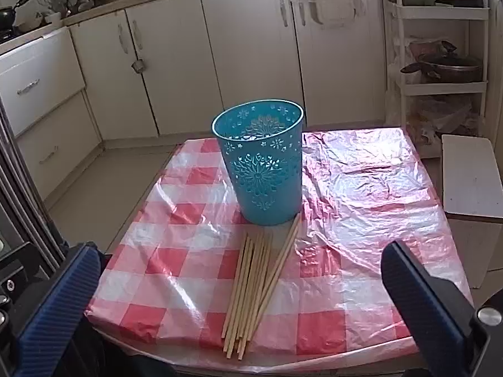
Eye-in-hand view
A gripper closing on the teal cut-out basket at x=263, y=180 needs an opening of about 10.8 centimeters.
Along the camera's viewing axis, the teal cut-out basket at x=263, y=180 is 46.5 centimeters out.
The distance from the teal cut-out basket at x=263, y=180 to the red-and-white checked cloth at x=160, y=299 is 21.1 centimeters.
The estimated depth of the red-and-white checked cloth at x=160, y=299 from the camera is 41.1 centimeters.
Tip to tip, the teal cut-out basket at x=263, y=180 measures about 19.2 centimeters.
